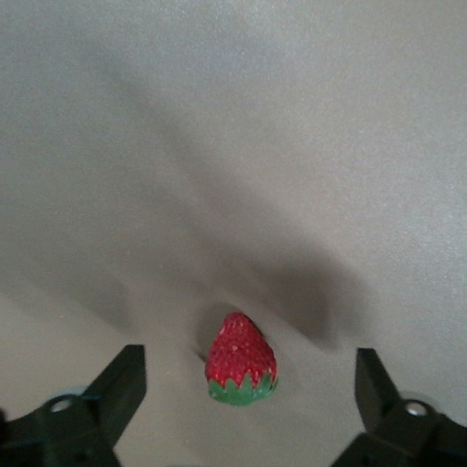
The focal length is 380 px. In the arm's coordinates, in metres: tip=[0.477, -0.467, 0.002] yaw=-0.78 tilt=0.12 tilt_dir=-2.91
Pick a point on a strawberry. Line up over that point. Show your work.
Strawberry: pixel (240, 365)
Where the gripper would land: (251, 380)
Offset right in the image ≈ -0.002 m
Offset up in the image ≈ 0.015 m
Image right, in the arm's axes = (cos(yaw), sin(yaw)) = (cos(-0.78), sin(-0.78)) = (0.711, -0.703)
Image up, in the arm's axes = (-sin(yaw), cos(yaw)) = (0.703, 0.711)
Move = offset right * image right + offset up * image up = -0.002 * (0.711, -0.703) + 0.015 * (0.703, 0.711) = (0.009, 0.012) m
Target = tip + move = (0.477, -0.467) + (0.009, 0.012) = (0.486, -0.455) m
Distance to move = sqrt(0.009^2 + 0.012^2) = 0.015 m
Already lined up (within 0.02 m)? 0.015 < 0.02, so yes
